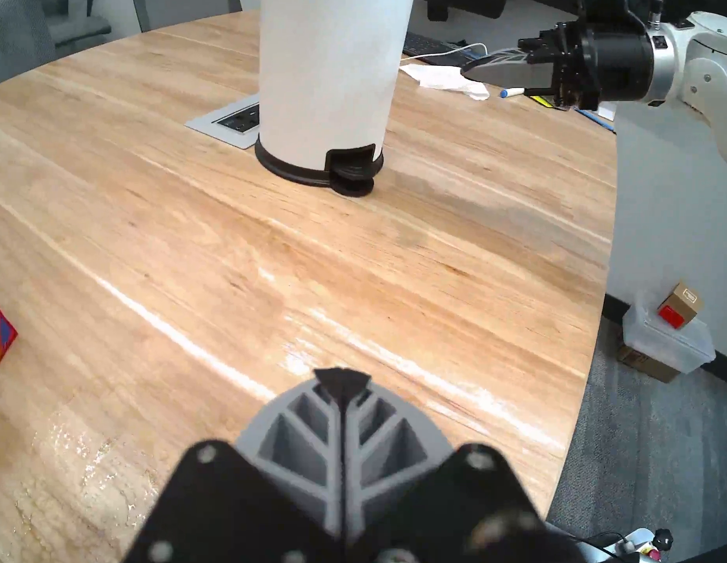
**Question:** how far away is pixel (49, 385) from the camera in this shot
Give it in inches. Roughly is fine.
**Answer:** Around 10 in

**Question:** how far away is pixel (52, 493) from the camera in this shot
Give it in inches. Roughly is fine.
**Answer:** Around 8 in

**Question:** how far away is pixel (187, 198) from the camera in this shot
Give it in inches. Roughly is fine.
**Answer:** Around 17 in

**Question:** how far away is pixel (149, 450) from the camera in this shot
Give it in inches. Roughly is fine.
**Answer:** Around 9 in

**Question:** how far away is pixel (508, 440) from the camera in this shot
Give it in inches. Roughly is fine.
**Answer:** Around 11 in

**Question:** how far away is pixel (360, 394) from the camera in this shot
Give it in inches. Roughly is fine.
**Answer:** Around 4 in

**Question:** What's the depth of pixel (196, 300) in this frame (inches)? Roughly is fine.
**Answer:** Around 13 in

